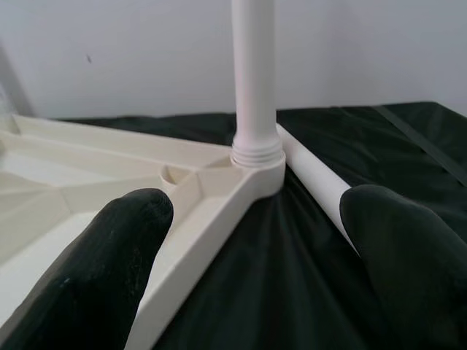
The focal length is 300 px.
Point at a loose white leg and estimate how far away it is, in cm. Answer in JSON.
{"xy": [314, 171], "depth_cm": 28.0}
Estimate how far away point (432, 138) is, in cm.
39.6
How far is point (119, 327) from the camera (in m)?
0.07
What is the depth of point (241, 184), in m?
0.26
